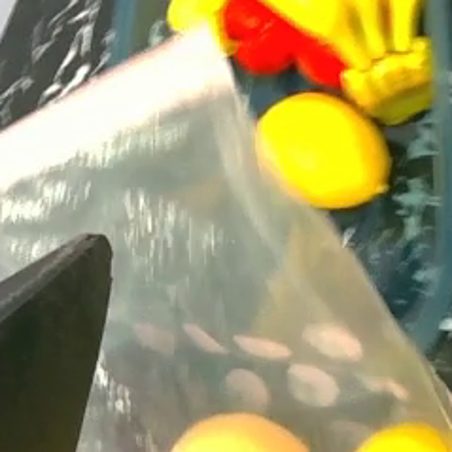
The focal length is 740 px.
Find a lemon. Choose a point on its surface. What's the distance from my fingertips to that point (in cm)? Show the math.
Where the fingertips would meet: at (308, 254), depth: about 14.9 cm
Lemon: at (330, 154), depth: about 43.0 cm
Ahead = object depth - fingertip depth = 43.0 - 14.9 = 28.1 cm
Right of the fingertips: about 0.9 cm
Down from the fingertips: about -2.1 cm
Total distance = sqrt(ahead^2 + right^2 + down^2) = sqrt(28.1^2 + 0.9^2 + (-2.1)^2) = 28.2 cm
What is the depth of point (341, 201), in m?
0.440
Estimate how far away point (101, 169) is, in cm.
26.1
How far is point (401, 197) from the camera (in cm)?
46.8
